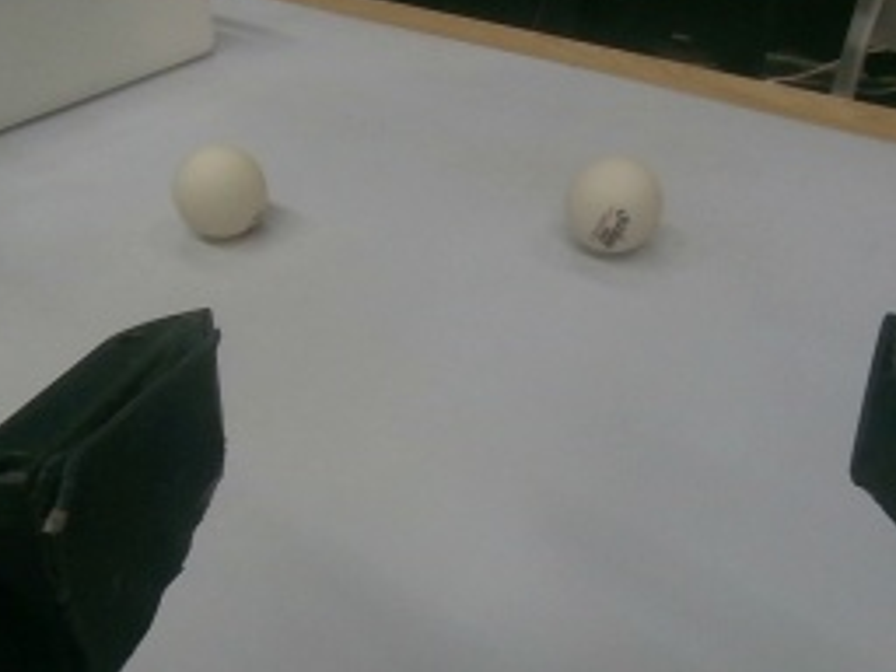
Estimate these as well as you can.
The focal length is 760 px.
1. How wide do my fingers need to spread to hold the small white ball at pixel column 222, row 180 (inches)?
I'd put it at 1.5 in.
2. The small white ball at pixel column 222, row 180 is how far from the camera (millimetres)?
The camera is 316 mm from the small white ball at pixel column 222, row 180.
